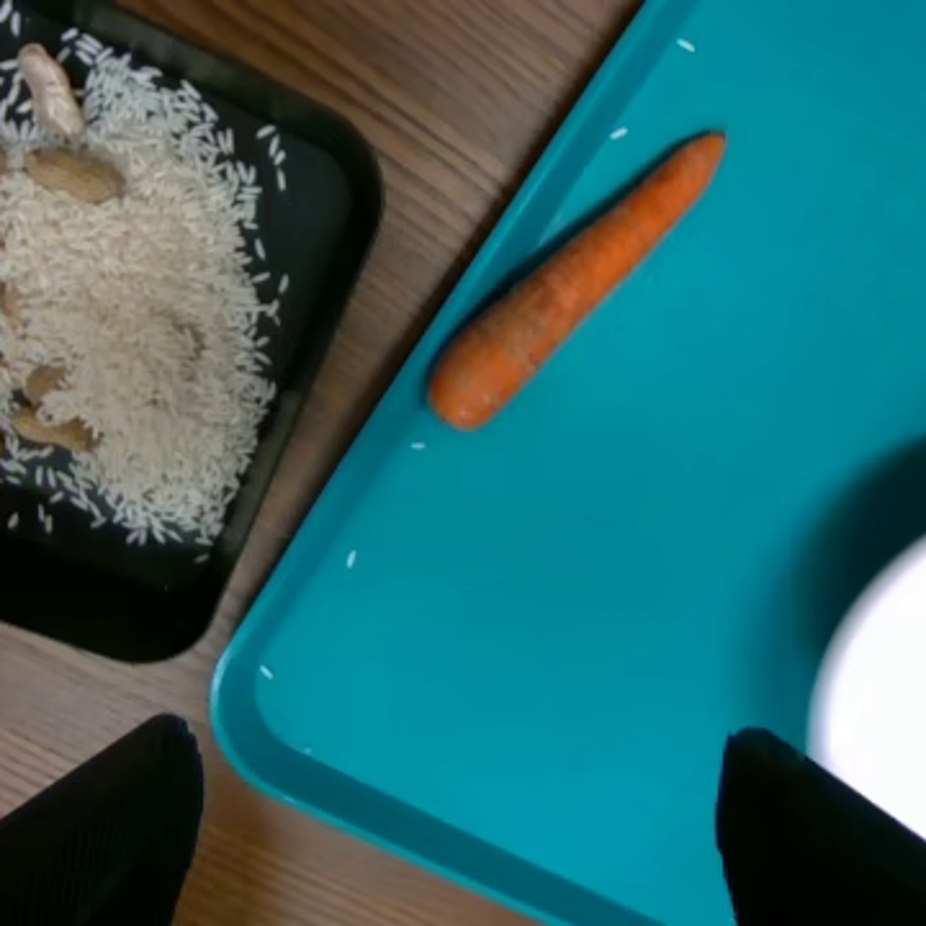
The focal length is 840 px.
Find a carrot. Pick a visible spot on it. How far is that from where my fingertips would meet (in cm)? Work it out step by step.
Where the fingertips would meet: pixel (454, 761), depth ≈ 9.5 cm
Carrot: pixel (508, 338), depth ≈ 26.8 cm
Ahead = object depth - fingertip depth = 26.8 - 9.5 = 17.3 cm
Right of the fingertips ≈ 1.5 cm
Down from the fingertips ≈ -7.4 cm
Straight-line distance = sqrt(ahead^2 + right^2 + down^2) = sqrt(17.3^2 + 1.5^2 + (-7.4)^2) = 18.9 cm
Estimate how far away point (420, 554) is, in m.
0.315
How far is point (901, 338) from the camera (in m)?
0.308
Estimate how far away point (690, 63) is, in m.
0.272
